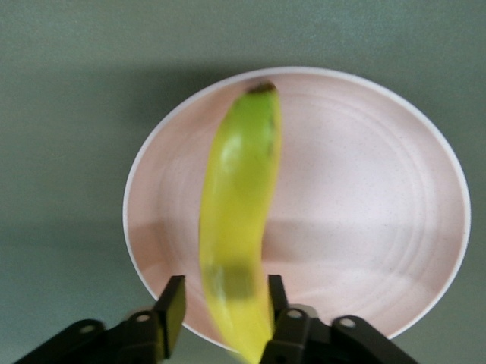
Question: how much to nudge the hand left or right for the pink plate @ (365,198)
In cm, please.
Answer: Just about 8.4 centimetres to the right.

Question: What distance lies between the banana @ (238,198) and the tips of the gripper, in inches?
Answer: Close to 2.2 inches.

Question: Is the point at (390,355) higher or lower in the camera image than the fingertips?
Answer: In the camera image, the point at (390,355) appears lower than the fingertips.

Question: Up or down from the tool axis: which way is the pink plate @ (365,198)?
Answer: Move the gripper up.

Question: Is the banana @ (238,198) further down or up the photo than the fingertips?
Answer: The banana @ (238,198) is further up in the photo.

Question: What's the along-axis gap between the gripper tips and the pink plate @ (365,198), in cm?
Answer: About 1.9 centimetres along the axis.

